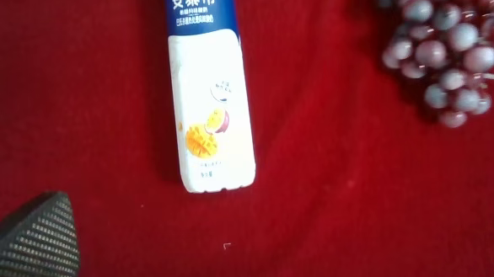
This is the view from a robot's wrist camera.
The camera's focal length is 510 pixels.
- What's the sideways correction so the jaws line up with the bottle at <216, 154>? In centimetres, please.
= left: 3.7
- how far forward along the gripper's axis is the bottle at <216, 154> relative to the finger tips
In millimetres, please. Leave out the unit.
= 185
